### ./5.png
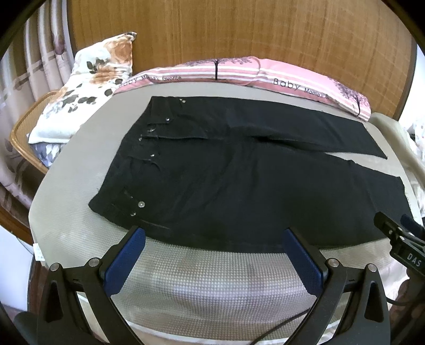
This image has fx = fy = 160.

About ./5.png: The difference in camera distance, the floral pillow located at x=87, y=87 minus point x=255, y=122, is 17.0 centimetres.
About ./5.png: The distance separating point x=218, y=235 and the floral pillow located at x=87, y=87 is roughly 79.8 centimetres.
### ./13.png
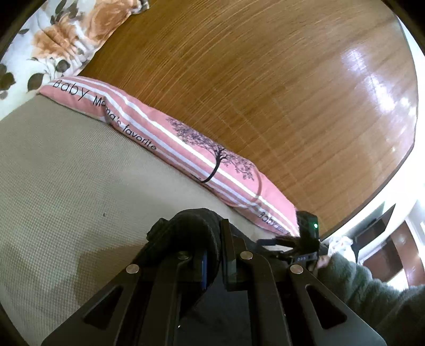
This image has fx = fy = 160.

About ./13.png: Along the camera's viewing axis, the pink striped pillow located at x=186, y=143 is 30.2 centimetres out.
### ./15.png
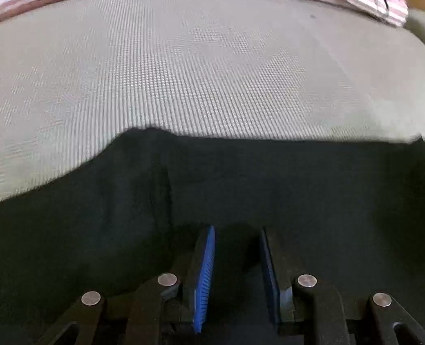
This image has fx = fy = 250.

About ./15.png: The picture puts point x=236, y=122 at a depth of 19.4 centimetres.
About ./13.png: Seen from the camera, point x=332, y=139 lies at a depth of 50.3 centimetres.
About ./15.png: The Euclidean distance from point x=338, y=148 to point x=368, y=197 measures 4.4 centimetres.
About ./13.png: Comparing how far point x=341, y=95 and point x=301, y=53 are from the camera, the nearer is point x=301, y=53.
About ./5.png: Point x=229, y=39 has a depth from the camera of 48.0 centimetres.
